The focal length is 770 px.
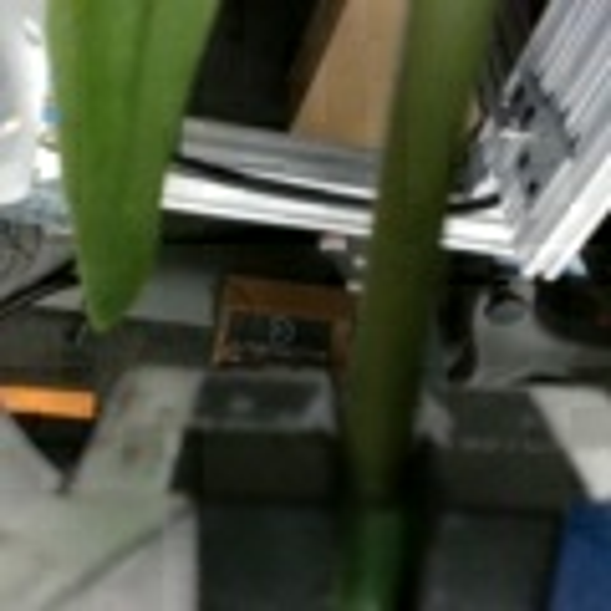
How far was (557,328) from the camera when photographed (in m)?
1.536

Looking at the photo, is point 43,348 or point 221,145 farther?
point 43,348

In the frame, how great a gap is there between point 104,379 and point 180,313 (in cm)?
49.3

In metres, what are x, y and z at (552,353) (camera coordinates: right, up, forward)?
(0.452, -0.049, 1.577)

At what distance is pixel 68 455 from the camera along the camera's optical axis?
37.57 inches

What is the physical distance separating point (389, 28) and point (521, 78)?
2.042 ft

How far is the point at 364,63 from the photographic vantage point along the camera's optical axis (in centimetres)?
113.7

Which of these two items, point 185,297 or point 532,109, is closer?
point 532,109

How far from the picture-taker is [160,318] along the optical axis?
168.7 centimetres

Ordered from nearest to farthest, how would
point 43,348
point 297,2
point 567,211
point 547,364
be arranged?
point 567,211 → point 297,2 → point 547,364 → point 43,348

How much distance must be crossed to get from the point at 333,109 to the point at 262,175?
64.8cm

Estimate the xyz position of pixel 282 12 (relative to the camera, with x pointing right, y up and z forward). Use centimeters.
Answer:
(-7.9, 52.2, 128.2)

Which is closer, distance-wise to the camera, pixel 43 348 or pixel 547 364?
pixel 547 364

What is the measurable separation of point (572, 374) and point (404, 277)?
5.390 feet

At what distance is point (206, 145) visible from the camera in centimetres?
57.3

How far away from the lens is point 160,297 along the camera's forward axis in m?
1.654

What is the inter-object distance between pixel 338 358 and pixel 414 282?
1.539 meters

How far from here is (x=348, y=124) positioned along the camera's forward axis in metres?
1.197

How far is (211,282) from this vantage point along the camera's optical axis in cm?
163.9

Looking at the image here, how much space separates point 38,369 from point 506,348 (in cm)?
120.4

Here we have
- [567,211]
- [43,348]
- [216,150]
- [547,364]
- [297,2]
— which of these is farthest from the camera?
[43,348]

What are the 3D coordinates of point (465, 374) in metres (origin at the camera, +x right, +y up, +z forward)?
(0.281, -0.093, 1.601)

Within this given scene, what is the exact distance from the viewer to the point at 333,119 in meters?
1.188
